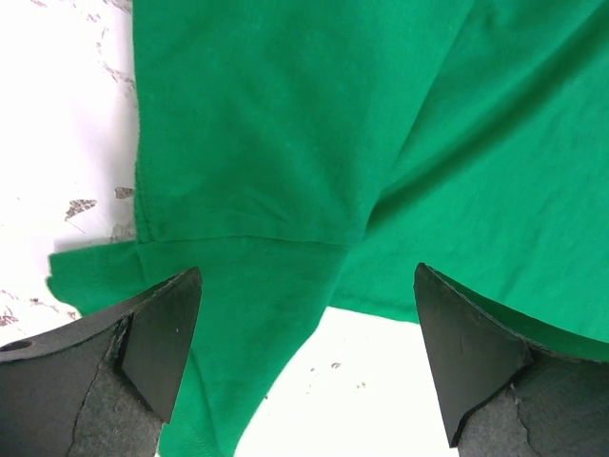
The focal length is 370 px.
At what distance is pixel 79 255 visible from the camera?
6.29 inches

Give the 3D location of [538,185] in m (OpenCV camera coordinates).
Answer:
(0.136, -0.027, 0.221)

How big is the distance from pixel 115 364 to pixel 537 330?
9.6cm

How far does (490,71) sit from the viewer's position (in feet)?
0.63

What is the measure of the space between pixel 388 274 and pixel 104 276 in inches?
5.62

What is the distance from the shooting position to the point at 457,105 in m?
0.19

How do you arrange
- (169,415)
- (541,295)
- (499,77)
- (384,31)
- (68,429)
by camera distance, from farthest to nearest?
(541,295), (499,77), (384,31), (169,415), (68,429)

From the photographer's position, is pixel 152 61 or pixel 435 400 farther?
pixel 435 400

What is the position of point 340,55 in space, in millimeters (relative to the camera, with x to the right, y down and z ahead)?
(14, -79, 167)

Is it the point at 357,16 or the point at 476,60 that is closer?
the point at 357,16

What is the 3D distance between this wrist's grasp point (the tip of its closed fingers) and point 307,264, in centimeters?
4.6

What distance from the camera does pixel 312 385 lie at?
220 millimetres

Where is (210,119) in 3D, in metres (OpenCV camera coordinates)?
(-0.042, -0.047, 0.158)

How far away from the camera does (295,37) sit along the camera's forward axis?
0.16 meters

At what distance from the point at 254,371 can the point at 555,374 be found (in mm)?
166

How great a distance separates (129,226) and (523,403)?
0.528 ft

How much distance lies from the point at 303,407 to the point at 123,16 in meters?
0.22

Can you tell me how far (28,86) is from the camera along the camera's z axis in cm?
14.5

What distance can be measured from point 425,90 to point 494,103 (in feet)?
0.14

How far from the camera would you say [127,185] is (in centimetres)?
16.4

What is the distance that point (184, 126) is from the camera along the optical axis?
15.5cm

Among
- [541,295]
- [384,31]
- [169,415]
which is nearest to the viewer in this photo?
[169,415]

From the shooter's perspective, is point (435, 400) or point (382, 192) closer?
point (382, 192)

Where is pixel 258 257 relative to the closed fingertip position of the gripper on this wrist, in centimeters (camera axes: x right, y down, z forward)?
(-2.4, -0.5, 3.7)

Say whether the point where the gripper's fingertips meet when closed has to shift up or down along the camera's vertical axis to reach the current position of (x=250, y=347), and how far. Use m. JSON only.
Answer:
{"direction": "down", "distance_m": 0.044}

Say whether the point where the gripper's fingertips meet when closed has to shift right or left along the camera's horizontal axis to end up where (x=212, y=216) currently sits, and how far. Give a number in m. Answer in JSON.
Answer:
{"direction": "left", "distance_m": 0.043}

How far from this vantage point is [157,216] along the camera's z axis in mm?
167
